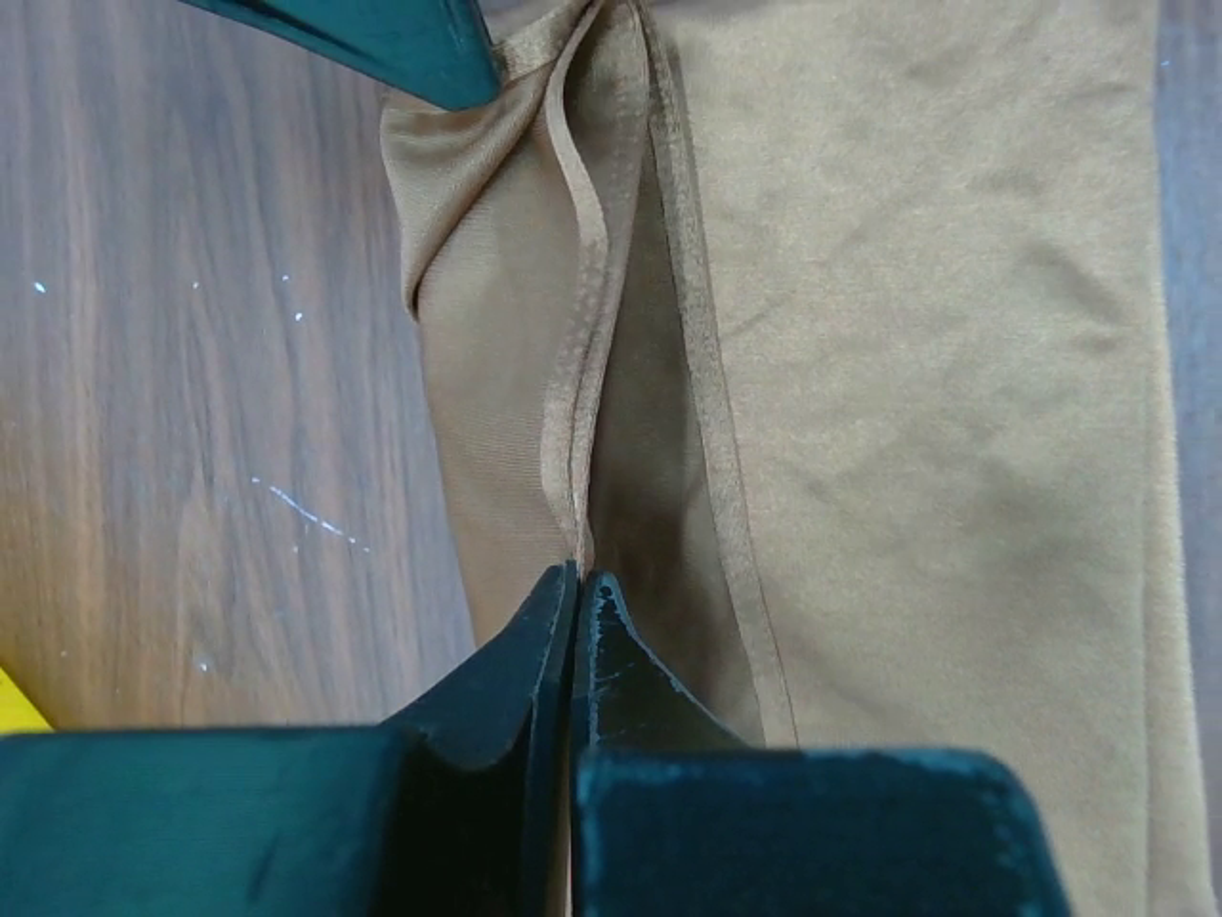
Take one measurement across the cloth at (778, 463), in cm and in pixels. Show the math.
Physical span ≈ 16.0 cm
Edges: (445, 486), (1172, 438)
Apparent span = sqrt((1172 - 445)^2 + (486 - 438)^2) = 729 px
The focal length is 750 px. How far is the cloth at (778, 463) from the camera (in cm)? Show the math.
Distance from the camera = focal length * physical span / apparent span = 750 * 16.0 / 729 = 16.5 cm
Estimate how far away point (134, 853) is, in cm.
3.0
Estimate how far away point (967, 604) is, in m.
0.15
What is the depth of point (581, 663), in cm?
9.6
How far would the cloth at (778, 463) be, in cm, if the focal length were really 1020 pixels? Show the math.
Distance from the camera = focal length * physical span / apparent span = 1020 * 16.0 / 729 = 22.4 cm
